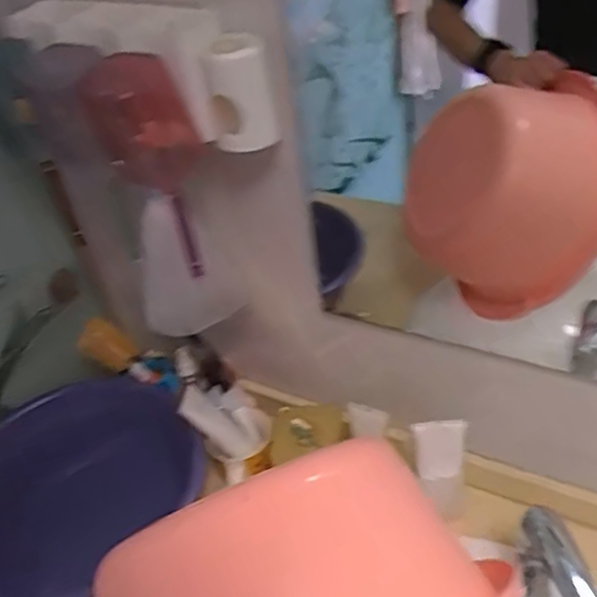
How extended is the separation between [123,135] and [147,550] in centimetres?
34.4

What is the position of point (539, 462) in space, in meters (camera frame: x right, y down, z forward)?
(0.293, 0.199, 0.808)

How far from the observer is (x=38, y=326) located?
3.099 ft

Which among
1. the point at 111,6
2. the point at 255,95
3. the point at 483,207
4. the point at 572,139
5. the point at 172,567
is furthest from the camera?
the point at 483,207

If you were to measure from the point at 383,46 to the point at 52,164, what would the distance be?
46.63 inches

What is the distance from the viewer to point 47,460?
3.102 feet

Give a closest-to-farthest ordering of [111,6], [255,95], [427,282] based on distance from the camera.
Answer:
[255,95], [111,6], [427,282]

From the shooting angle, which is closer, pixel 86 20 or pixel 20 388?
pixel 86 20

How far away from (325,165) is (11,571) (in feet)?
3.778

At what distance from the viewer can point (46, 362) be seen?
940mm

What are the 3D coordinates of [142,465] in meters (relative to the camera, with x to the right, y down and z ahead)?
(-0.217, 0.233, 0.956)

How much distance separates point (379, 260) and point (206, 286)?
1.816 feet

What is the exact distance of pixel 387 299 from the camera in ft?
4.162

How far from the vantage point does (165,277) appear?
31.07 inches

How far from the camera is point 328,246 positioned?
1.035 metres

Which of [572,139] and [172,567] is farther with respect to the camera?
[572,139]

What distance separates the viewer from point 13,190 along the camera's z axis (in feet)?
2.698

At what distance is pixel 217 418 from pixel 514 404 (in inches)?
14.94

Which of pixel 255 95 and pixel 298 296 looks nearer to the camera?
pixel 255 95

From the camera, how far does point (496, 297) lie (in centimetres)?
95.5

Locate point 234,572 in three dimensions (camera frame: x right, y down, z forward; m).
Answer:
(-0.044, 0.187, 0.466)

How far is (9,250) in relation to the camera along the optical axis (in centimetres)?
90.7

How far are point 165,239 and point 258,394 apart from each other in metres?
0.292
